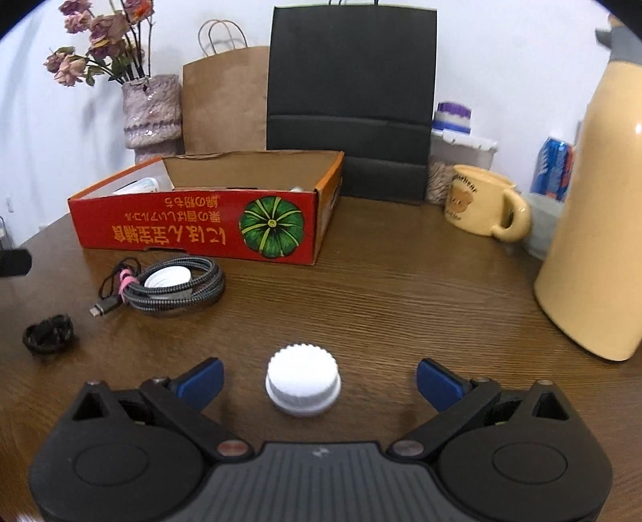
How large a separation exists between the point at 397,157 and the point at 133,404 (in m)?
0.44

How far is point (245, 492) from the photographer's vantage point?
0.139 ft

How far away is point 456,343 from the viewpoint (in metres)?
0.20

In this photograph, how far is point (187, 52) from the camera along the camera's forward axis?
443mm

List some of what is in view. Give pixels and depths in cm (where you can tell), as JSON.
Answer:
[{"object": "tall cream jug", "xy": [594, 225]}, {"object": "brown wooden table", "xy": [401, 289], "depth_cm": 24.9}, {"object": "yellow bear mug", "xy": [483, 202], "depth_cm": 33.6}, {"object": "coiled braided cable", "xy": [176, 287]}, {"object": "white ridged bottle cap", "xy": [302, 379], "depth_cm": 14.9}]

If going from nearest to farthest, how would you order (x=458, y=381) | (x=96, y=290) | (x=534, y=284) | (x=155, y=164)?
(x=458, y=381)
(x=96, y=290)
(x=534, y=284)
(x=155, y=164)

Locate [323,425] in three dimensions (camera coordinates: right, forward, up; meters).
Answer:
(0.000, 0.144, -0.070)

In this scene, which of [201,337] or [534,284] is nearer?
[201,337]

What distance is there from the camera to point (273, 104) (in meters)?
0.40

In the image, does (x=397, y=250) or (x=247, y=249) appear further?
(x=397, y=250)

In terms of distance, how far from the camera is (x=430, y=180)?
16.90 inches

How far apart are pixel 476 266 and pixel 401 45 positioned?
1.085 ft

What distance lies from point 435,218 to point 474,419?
378 millimetres

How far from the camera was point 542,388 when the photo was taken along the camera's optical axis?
73 mm

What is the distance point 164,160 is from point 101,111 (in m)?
0.43

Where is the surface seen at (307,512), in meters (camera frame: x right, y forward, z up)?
(-0.002, 0.039, -0.036)

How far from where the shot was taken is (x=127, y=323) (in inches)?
7.76

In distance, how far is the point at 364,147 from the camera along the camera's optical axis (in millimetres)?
411
